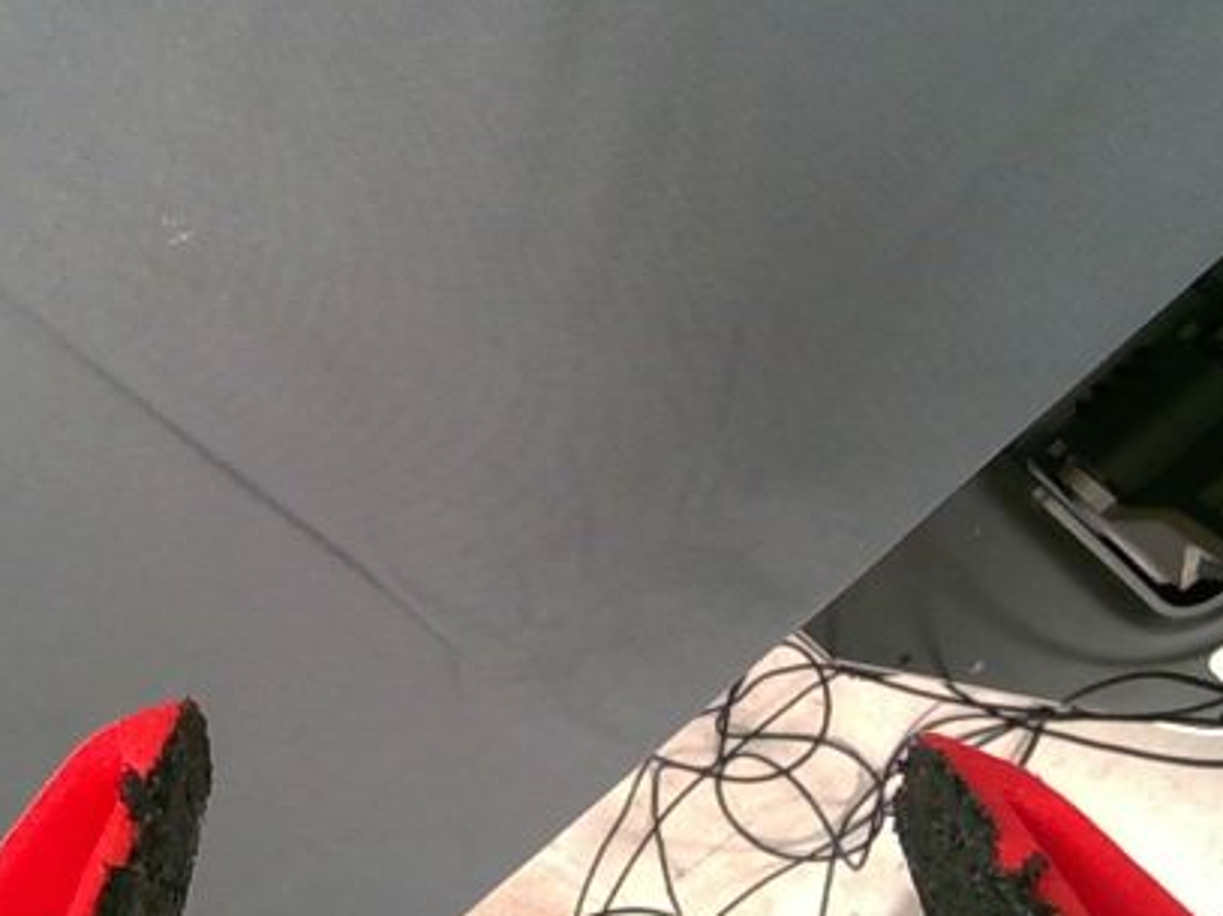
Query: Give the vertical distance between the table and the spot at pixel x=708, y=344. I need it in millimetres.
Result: 0
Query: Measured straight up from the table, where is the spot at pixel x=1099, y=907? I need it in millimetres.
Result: 215
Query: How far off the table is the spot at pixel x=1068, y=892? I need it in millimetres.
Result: 214
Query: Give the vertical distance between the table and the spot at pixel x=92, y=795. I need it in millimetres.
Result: 211
